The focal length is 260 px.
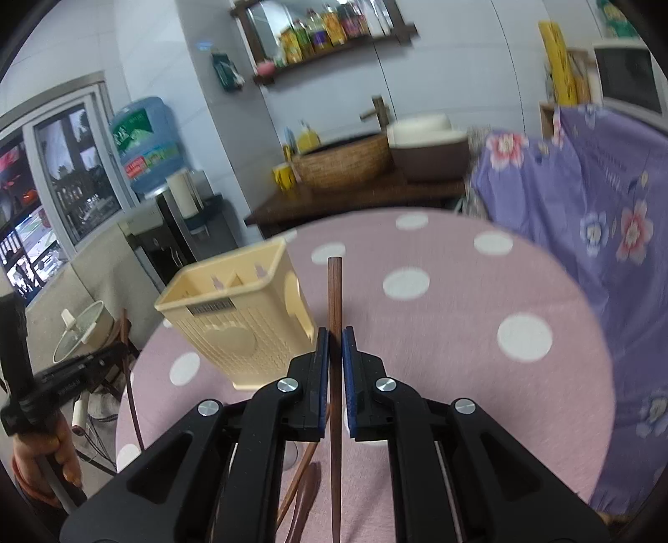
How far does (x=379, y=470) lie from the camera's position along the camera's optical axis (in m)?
0.175

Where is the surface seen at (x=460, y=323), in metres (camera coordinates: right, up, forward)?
(0.153, -0.066, 0.281)

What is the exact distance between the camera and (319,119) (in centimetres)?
105.2

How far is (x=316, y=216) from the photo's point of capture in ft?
2.888

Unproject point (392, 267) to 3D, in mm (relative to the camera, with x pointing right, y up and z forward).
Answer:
(95, 4, 416)

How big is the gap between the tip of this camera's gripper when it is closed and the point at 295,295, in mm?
120

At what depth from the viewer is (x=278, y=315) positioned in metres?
0.207

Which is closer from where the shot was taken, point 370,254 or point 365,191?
point 370,254

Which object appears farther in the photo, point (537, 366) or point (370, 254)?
point (370, 254)

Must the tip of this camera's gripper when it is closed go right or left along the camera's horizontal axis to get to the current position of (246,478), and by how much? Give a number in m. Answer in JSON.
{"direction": "left", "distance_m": 0.019}

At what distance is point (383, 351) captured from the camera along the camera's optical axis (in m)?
0.288

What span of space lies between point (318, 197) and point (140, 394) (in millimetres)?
765

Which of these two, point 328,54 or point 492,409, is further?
point 328,54

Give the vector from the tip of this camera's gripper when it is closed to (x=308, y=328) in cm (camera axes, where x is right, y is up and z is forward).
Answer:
(-2.8, -2.5, 13.3)

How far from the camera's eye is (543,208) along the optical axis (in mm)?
497

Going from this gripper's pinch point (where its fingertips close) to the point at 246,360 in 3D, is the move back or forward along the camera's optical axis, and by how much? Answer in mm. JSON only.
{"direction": "forward", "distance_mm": 123}

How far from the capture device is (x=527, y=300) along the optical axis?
0.264 m

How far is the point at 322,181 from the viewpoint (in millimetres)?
813

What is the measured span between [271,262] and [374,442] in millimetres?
204

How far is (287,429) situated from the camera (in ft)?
0.198

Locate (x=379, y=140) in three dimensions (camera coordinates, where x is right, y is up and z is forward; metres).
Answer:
(0.143, 0.411, 0.740)

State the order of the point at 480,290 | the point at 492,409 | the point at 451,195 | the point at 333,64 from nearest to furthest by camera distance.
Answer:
the point at 492,409
the point at 480,290
the point at 451,195
the point at 333,64

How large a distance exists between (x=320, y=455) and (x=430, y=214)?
491mm

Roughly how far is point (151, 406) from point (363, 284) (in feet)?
1.348

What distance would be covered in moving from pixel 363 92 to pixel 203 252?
3.158 ft

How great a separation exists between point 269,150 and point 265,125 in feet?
0.428

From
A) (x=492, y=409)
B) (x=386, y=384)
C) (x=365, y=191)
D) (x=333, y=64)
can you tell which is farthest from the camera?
(x=333, y=64)
